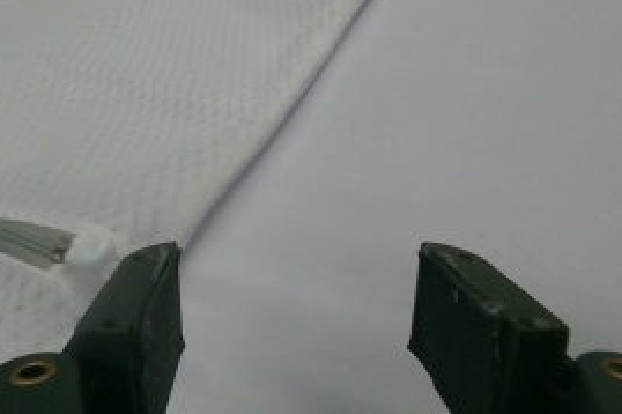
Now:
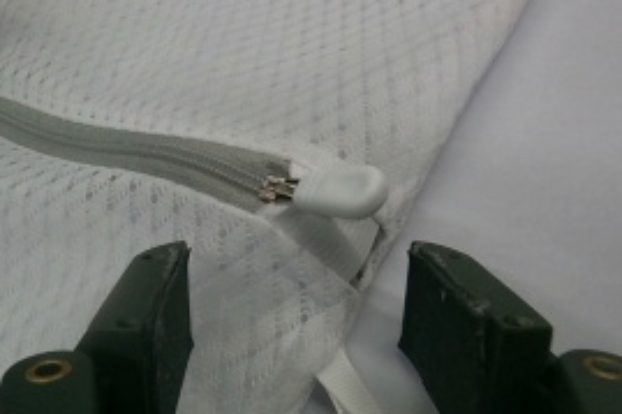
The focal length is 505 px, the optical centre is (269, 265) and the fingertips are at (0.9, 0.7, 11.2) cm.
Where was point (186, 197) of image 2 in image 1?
[3, 261]
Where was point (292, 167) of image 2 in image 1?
[75, 239]
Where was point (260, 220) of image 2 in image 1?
[48, 275]
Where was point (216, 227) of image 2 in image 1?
[20, 281]
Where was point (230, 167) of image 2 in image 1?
[33, 240]
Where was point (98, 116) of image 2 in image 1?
out of view
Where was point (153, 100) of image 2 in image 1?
[1, 191]
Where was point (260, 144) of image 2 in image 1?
[57, 224]
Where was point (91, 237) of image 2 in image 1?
out of view
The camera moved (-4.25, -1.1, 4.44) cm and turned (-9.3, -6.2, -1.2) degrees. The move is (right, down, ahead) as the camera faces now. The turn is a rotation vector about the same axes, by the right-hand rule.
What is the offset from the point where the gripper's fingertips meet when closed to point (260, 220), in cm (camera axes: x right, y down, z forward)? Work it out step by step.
In image 1: (48, 275)
Lens distortion: small
Corrected for the turn = (48, 275) rotated by (9.3, 6.2, 1.2) degrees = (109, 190)
Disparity in x = 109 - 260 = -151 px
Pixels from centre = 109 - 269 = -160 px
Depth = (focal length · move right - pixels from centre · move ahead) / disparity = (505 · (-4.25) - (-160) · 4.44) / (-151) = (-2146.25 - (-710.4)) / (-151) = -1435.85 / (-151) = 9.5 cm
Right of the camera = (x - centre x) · depth / focal length = (260 - 269) · 9.5 / 505 = -0.2 cm
Down from the camera = (y - centre y) · depth / focal length = (220 - 265) · 9.5 / 505 = -0.8 cm
From the fingertips = (right, down, depth) - fingertips = (-0.2, -0.8, 9.5) - (0.9, 0.7, 11.2) = (-1.1, -1.5, -1.7) cm
Between the fingers? no
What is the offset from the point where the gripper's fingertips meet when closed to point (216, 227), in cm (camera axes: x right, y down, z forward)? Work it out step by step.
In image 1: (20, 281)
Lens distortion: small
Corrected for the turn = (20, 281) rotated by (9.3, 6.2, 1.2) degrees = (84, 195)
Disparity in x = 84 - 216 = -132 px
Pixels from centre = 84 - 269 = -185 px
Depth = (focal length · move right - pixels from centre · move ahead) / disparity = (505 · (-4.25) - (-185) · 4.44) / (-132) = (-2146.25 - (-821.4)) / (-132) = -1324.85 / (-132) = 10.0 cm
Right of the camera = (x - centre x) · depth / focal length = (216 - 269) · 10.0 / 505 = -1.0 cm
Down from the camera = (y - centre y) · depth / focal length = (227 - 265) · 10.0 / 505 = -0.8 cm
From the fingertips = (right, down, depth) - fingertips = (-1.0, -0.8, 10.0) - (0.9, 0.7, 11.2) = (-1.9, -1.5, -1.2) cm
Between the fingers? maybe
